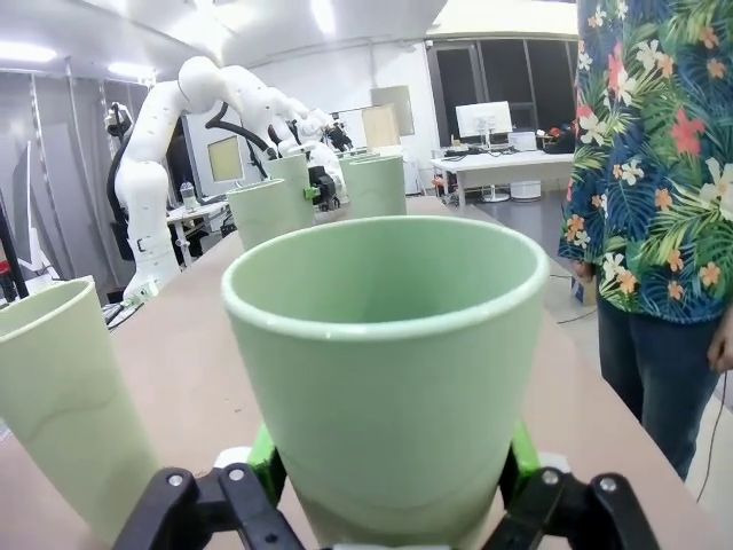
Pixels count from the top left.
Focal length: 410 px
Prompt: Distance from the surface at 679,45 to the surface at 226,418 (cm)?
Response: 63.9 cm

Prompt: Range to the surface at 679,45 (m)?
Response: 0.321 m

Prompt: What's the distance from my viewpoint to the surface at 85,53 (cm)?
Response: 298.2 cm

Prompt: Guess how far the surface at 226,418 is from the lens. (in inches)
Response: 13.3 in

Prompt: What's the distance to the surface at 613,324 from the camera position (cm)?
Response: 64.8 cm

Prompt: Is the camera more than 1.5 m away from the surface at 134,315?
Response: No

